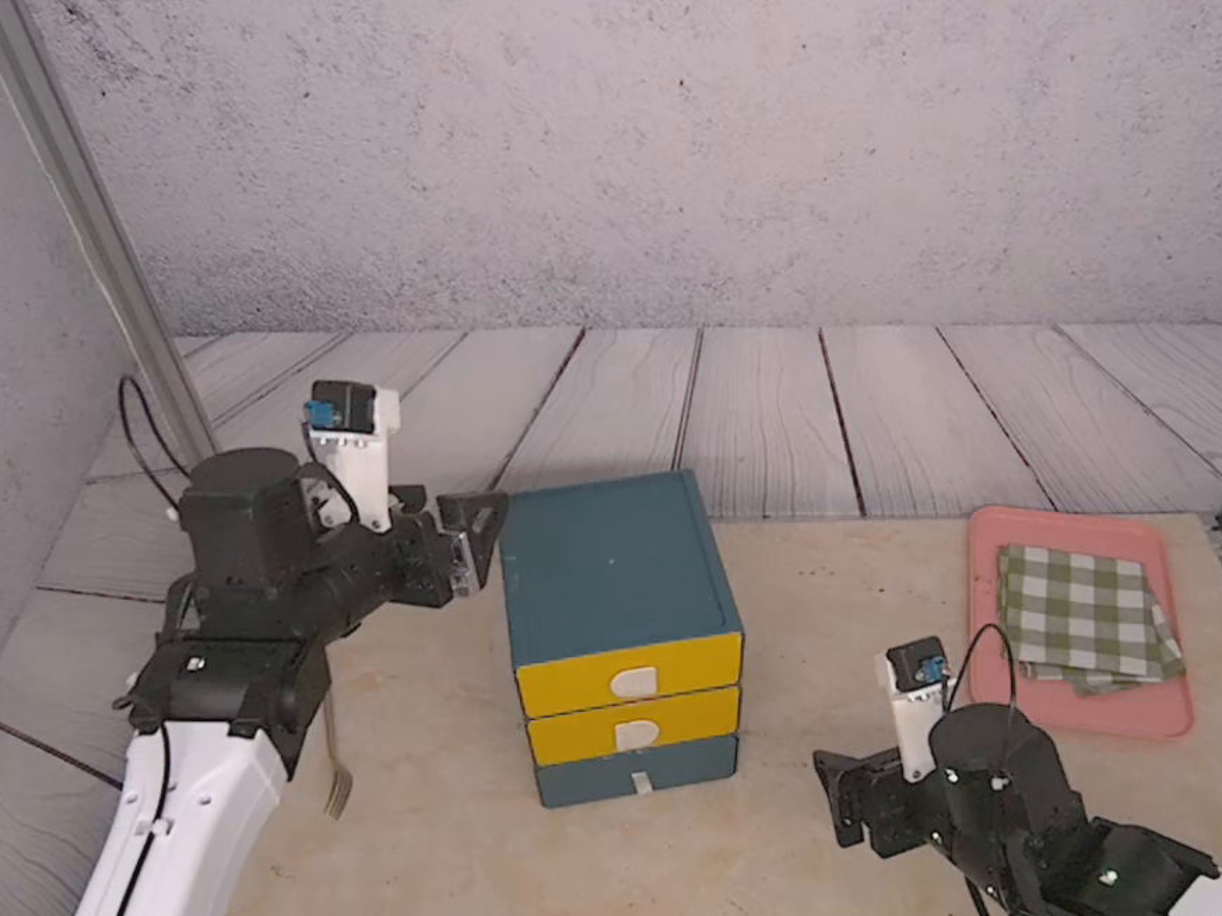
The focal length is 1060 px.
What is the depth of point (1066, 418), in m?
1.17
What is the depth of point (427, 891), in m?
0.94
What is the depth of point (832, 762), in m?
0.72
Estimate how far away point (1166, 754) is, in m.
1.04
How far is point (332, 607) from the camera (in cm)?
62.1
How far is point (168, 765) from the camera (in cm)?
49.9
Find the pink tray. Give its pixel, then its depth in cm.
(1071, 609), 113.9 cm
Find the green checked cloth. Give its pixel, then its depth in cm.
(1078, 618), 112.7 cm
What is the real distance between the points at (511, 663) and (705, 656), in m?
0.16
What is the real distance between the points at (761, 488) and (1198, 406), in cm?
48.9
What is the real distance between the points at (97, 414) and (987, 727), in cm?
86.1
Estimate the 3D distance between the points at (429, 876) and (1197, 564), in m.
0.90
